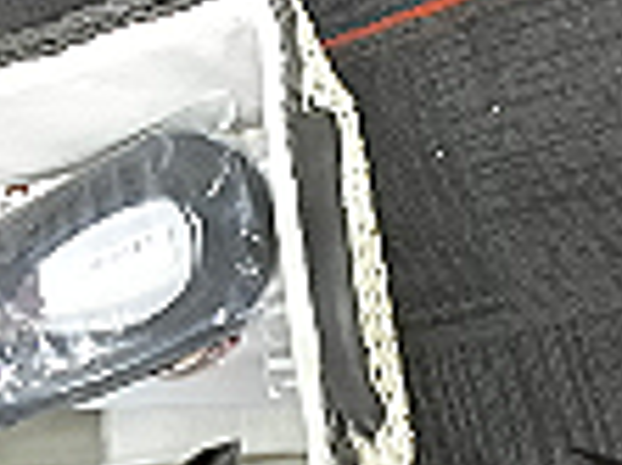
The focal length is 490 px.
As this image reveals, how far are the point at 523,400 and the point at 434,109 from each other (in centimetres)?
21.6

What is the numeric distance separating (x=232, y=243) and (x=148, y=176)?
8.1cm

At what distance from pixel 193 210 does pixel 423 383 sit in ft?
0.657

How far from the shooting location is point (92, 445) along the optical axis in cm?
39.7

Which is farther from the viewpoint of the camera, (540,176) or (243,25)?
(540,176)

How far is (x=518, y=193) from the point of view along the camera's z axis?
1.118 feet

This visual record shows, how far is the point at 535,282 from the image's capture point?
0.331 meters

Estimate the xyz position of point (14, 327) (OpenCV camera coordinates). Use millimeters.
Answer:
(-220, 71, 366)

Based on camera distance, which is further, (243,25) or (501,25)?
(501,25)

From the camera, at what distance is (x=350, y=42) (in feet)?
1.282

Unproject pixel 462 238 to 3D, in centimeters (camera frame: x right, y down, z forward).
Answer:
(10.9, 0.4, 34.9)

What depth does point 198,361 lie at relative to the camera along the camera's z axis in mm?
328

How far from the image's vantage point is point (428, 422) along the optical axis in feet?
1.119

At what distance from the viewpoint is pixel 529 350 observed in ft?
1.073

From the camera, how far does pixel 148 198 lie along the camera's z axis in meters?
0.339

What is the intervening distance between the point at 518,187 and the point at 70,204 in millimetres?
317
